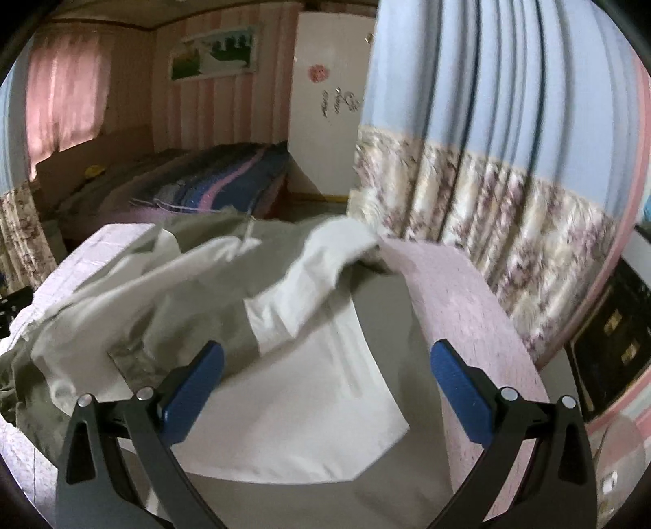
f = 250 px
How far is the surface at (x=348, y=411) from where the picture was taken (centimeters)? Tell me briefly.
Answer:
From where the picture was taken, the surface at (x=348, y=411) is about 21.7 cm away.
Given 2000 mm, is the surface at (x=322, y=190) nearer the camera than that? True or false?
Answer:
false
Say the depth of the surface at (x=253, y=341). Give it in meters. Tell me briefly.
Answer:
The z-distance from the camera to the surface at (x=253, y=341) is 0.258 m.
